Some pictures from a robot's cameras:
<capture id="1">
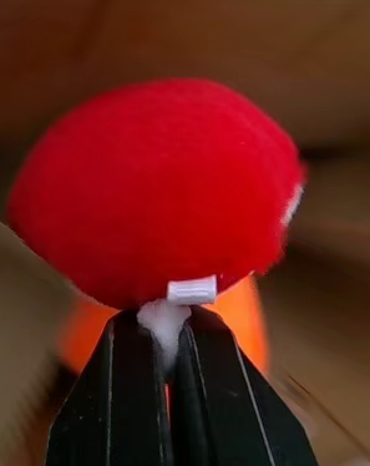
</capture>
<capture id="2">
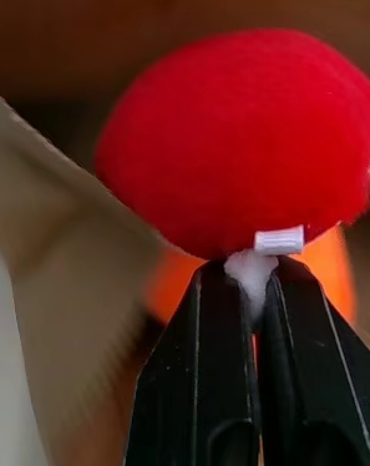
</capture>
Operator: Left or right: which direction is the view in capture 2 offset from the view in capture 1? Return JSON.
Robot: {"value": "left"}
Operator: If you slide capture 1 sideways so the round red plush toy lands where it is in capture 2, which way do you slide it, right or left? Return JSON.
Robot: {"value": "right"}
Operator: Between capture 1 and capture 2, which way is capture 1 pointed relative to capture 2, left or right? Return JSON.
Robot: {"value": "right"}
